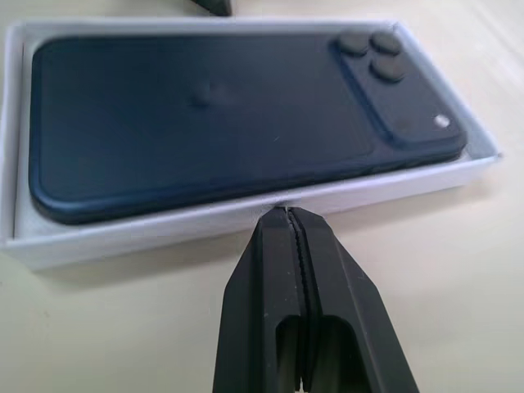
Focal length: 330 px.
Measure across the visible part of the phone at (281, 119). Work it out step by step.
Real span: about 16.2 cm
Edges: (29, 133), (452, 110)
Span in the image = sqrt((452 - 29)^2 + (133 - 110)^2) = 424 px
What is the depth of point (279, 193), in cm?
10.3
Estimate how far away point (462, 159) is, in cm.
13.9
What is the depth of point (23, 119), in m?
0.110
